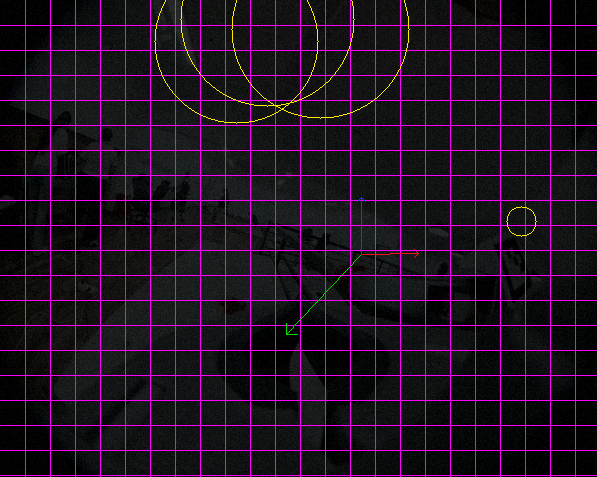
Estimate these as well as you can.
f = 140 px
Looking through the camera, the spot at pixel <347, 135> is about 275 cm away.
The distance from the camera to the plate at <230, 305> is 44 cm.
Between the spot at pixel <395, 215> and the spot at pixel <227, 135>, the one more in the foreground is the spot at pixel <227, 135>.
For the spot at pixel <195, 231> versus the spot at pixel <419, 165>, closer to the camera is the spot at pixel <419, 165>.
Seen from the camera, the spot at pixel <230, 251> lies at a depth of 105 cm.
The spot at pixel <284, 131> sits 256 cm from the camera.
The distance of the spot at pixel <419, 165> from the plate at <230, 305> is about 396 cm.
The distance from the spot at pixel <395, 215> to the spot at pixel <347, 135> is 284 cm.
